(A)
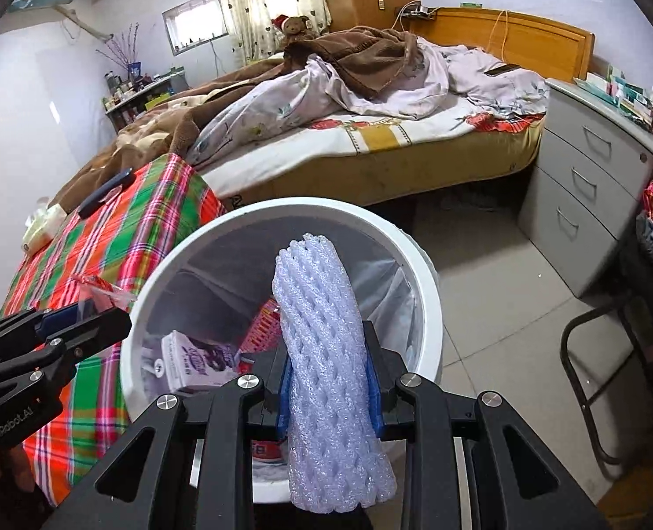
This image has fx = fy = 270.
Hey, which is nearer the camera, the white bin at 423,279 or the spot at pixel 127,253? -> the white bin at 423,279
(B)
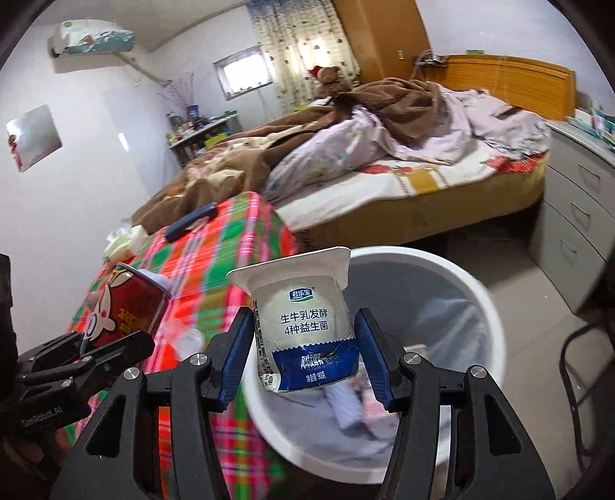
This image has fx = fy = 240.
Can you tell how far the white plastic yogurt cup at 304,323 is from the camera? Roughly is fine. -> approximately 98 millimetres
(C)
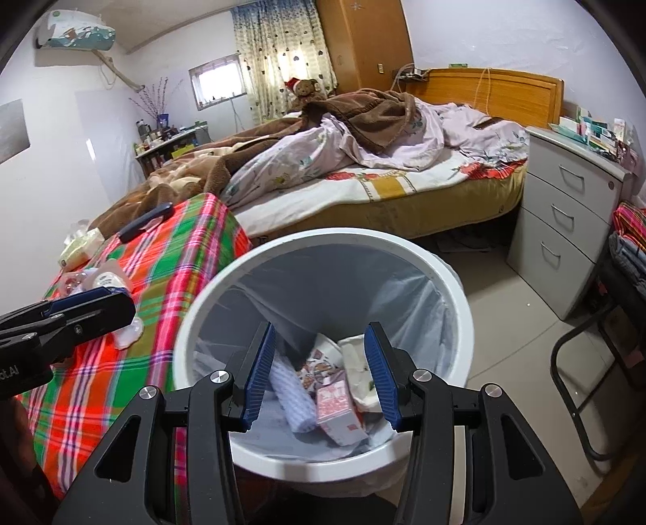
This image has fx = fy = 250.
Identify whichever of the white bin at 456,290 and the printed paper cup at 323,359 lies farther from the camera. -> the printed paper cup
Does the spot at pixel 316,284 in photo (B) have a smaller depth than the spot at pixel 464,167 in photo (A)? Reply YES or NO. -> YES
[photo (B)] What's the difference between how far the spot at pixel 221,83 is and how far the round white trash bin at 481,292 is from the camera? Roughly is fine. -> approximately 1854 millimetres
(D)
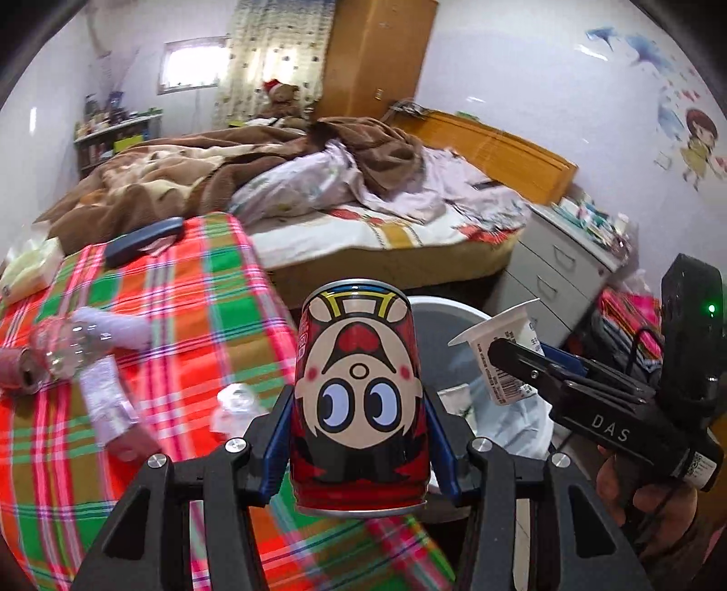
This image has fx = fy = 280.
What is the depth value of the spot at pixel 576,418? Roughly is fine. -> approximately 89 millimetres
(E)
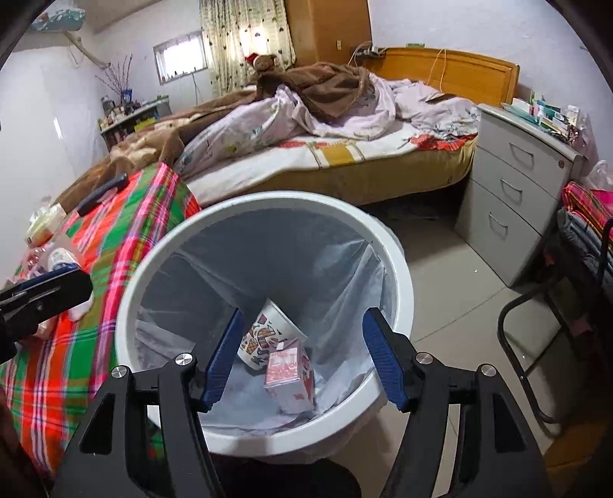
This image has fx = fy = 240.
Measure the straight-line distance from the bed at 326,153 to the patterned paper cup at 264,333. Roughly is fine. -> approximately 529 millimetres
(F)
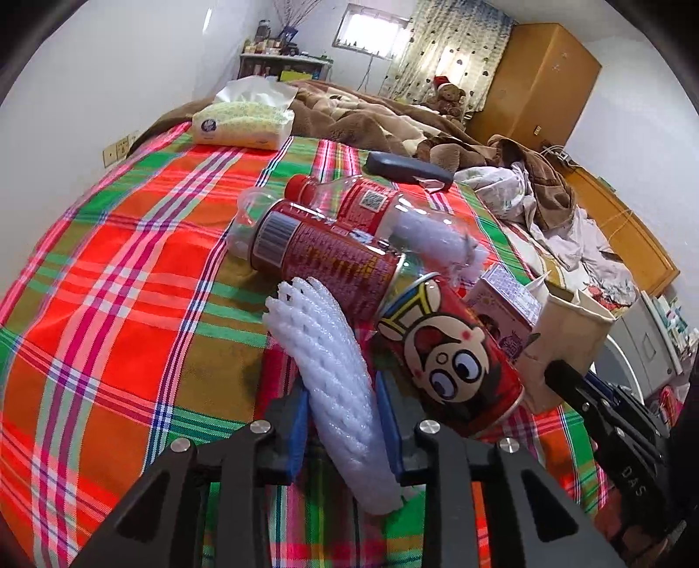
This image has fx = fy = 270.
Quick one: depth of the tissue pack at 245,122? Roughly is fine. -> approximately 276 millimetres
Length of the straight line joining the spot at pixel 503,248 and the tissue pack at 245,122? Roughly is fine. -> approximately 389 millimetres
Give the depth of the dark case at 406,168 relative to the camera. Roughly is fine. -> approximately 337 millimetres
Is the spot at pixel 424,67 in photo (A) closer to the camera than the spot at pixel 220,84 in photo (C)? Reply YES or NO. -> YES
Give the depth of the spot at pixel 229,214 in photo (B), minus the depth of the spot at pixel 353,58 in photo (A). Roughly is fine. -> -199 millimetres
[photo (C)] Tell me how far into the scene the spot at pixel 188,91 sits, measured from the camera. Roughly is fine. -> approximately 1891 millimetres
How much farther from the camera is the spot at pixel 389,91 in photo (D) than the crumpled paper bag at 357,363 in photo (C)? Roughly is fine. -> 1333 millimetres
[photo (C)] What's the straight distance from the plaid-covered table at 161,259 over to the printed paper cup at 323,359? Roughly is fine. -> approximately 273 millimetres
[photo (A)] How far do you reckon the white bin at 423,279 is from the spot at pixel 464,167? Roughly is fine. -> approximately 622 millimetres
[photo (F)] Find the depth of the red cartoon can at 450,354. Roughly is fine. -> approximately 120 millimetres
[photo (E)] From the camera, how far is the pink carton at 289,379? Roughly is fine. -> approximately 195 millimetres
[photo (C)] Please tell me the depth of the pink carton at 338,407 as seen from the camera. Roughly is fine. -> approximately 207 millimetres
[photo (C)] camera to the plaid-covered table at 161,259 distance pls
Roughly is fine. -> approximately 321 millimetres
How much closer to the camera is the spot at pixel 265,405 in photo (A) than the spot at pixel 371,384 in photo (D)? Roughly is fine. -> 21 millimetres
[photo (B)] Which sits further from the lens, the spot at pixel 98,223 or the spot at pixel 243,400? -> the spot at pixel 98,223
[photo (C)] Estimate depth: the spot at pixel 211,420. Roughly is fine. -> approximately 55 millimetres
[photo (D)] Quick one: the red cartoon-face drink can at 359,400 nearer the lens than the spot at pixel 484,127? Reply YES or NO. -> YES
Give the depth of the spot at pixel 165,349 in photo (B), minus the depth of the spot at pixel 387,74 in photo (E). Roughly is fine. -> -1052 millimetres
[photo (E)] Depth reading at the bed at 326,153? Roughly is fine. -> approximately 618 millimetres
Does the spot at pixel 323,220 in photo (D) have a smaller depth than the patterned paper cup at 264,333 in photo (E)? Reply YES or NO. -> NO
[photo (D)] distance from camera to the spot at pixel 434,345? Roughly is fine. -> approximately 364 millimetres
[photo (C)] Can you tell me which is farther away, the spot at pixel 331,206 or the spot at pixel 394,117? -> the spot at pixel 394,117
